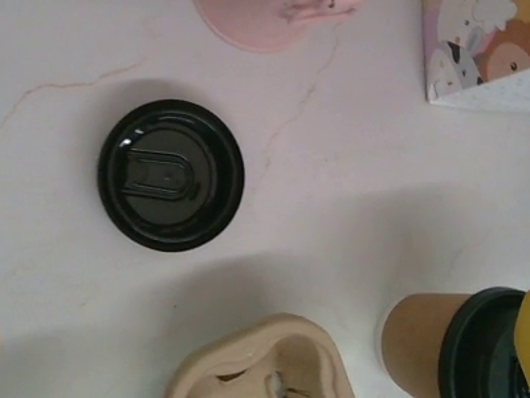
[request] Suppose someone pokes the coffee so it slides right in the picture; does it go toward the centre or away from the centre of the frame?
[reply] away from the centre
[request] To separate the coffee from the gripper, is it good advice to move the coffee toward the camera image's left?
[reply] no
